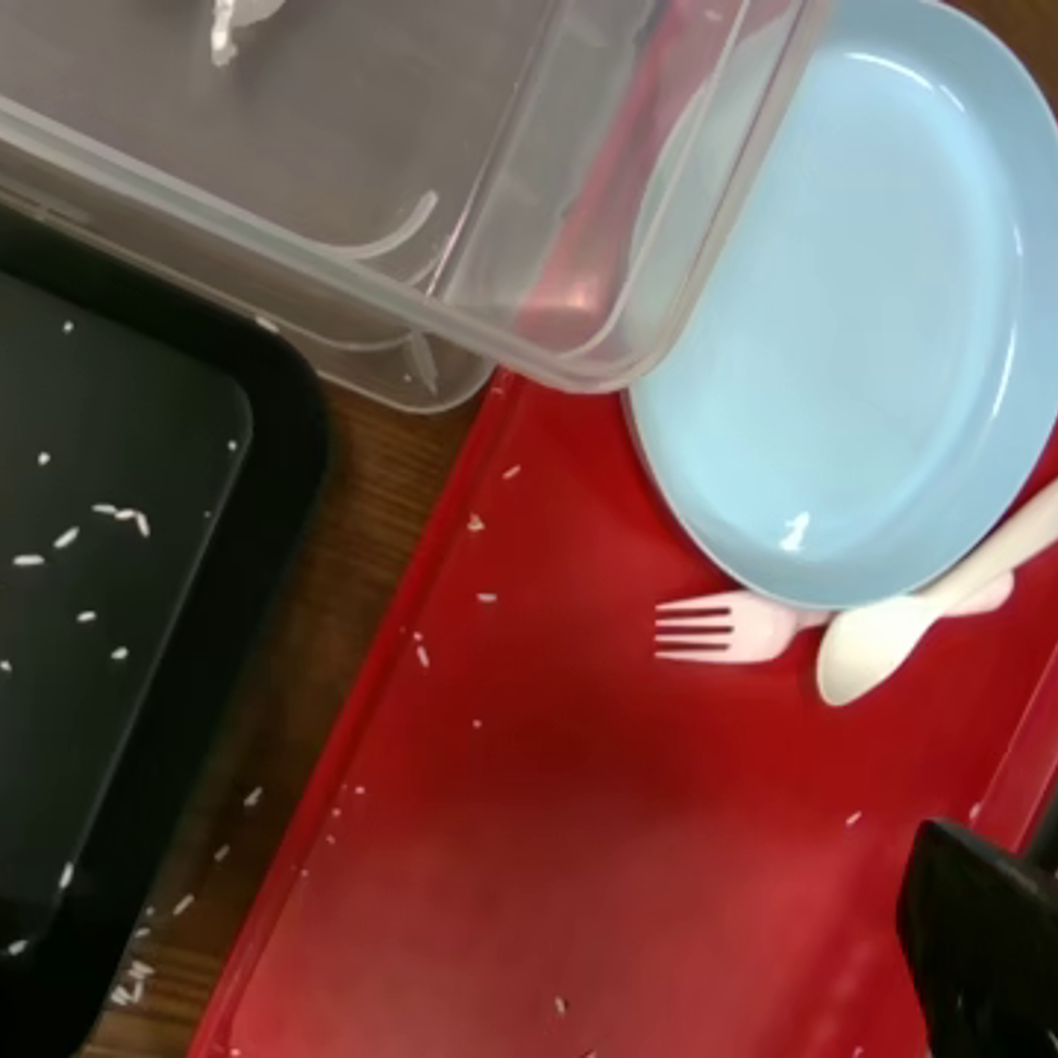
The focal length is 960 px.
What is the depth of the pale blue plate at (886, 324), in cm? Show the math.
True size: about 18.5 cm
Opposite edges: (749, 585), (1020, 67)
Size in pixels = sqrt((1020 - 749)^2 + (585 - 67)^2) = 585 px
Depth = focal length * true size / size in pixels = 960 * 18.5 / 585 = 30.4 cm
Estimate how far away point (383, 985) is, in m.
0.294
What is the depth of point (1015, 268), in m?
0.328
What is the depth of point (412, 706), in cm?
28.1
